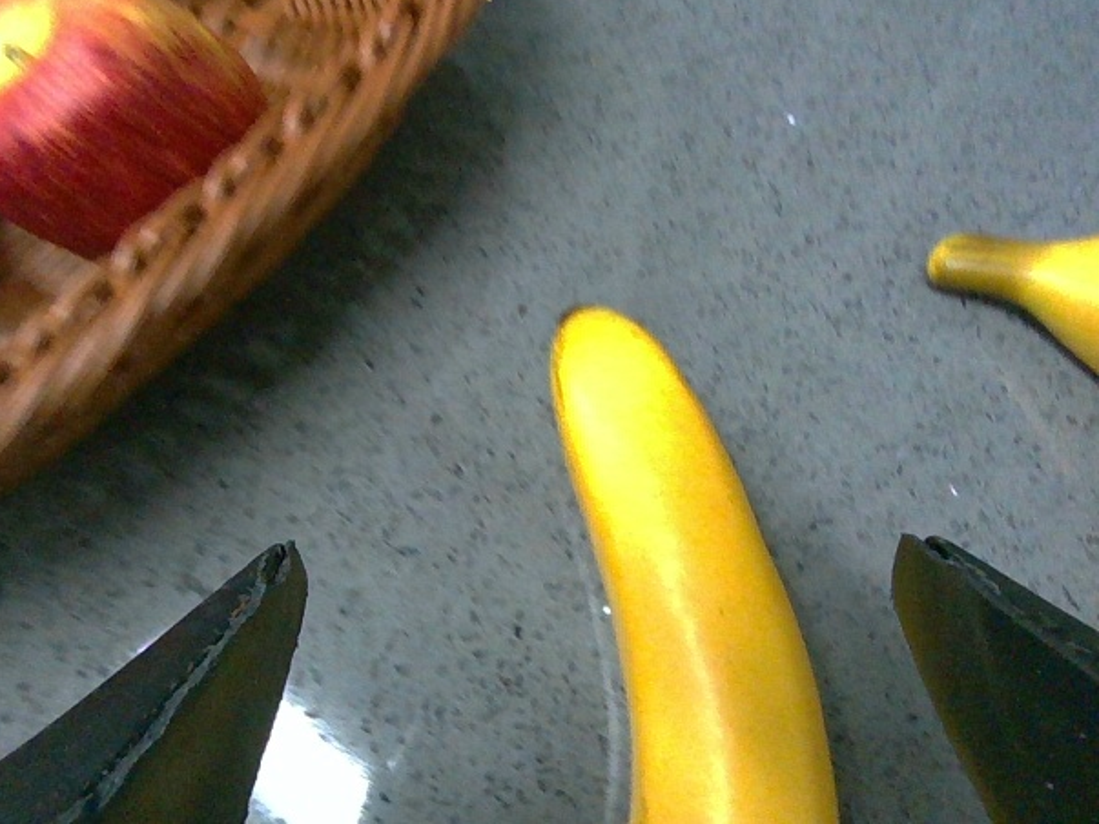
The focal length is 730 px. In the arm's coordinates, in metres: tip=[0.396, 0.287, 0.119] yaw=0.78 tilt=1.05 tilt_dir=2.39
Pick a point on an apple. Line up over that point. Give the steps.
Apple: pixel (84, 93)
Spot straight below the gripper: (566, 667)
Gap right in the picture: about -0.104 m
Gap up in the picture: about 0.103 m
Picture right, in the arm's axes = (cos(yaw), sin(yaw)) = (cos(0.78), sin(0.78)) = (0.711, 0.703)
Picture up, in the arm's axes = (-sin(yaw), cos(yaw)) = (-0.703, 0.711)
Move = gap right * picture right + gap up * picture up = -0.104 * (0.711, 0.703) + 0.103 * (-0.703, 0.711) = (-0.146, 0.000) m
Goal = tip + move = (0.396, 0.287) + (-0.146, 0.000) = (0.250, 0.287) m
Length of the move = sqrt((-0.146)^2 + 0.000^2) = 0.146 m
Lined up already (within 0.02 m)? 0.146 >= 0.02, so no
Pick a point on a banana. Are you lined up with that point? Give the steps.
Banana: pixel (728, 731)
Spot straight below the gripper: (566, 667)
Gap right in the picture: about 0.028 m
Gap up in the picture: about -0.018 m
Picture right, in the arm's axes = (cos(yaw), sin(yaw)) = (cos(0.78), sin(0.78)) = (0.711, 0.703)
Picture up, in the arm's axes = (-sin(yaw), cos(yaw)) = (-0.703, 0.711)
Move = gap right * picture right + gap up * picture up = 0.028 * (0.711, 0.703) + (-0.018) * (-0.703, 0.711) = (0.033, 0.007) m
Goal = tip + move = (0.396, 0.287) + (0.033, 0.007) = (0.429, 0.294) m
Length of the move = sqrt(0.033^2 + 0.007^2) = 0.034 m
Lined up (within 0.02 m)? 0.034 >= 0.02, so no
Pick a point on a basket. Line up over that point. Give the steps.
Basket: pixel (48, 336)
Spot straight below the gripper: (566, 667)
Gap right in the picture: about -0.101 m
Gap up in the picture: about 0.048 m
Picture right, in the arm's axes = (cos(yaw), sin(yaw)) = (cos(0.78), sin(0.78)) = (0.711, 0.703)
Picture up, in the arm's axes = (-sin(yaw), cos(yaw)) = (-0.703, 0.711)
Move = gap right * picture right + gap up * picture up = -0.101 * (0.711, 0.703) + 0.048 * (-0.703, 0.711) = (-0.106, -0.037) m
Goal = tip + move = (0.396, 0.287) + (-0.106, -0.037) = (0.290, 0.250) m
Length of the move = sqrt((-0.106)^2 + (-0.037)^2) = 0.112 m
Lined up already (within 0.02 m)? 0.112 >= 0.02, so no
